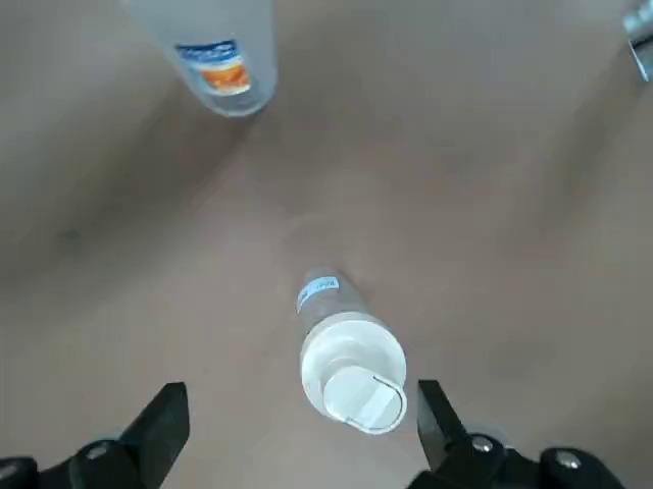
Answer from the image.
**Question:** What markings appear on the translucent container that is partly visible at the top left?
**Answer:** It bears a label with blue, white and orange areas.

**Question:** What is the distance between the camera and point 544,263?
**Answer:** ~461 millimeters

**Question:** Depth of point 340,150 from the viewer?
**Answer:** ~429 millimeters

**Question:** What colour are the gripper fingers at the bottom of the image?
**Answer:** The gripper fingers are black.

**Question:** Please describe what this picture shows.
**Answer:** The picture looks down past two dark gripper fingers at a bottle with a flip-top lid on a plain brownish surface, with part of a translucent container at the upper left and a shiny object at the right edge.

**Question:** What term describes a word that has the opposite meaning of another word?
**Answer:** An antonym

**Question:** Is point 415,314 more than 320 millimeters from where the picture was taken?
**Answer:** yes

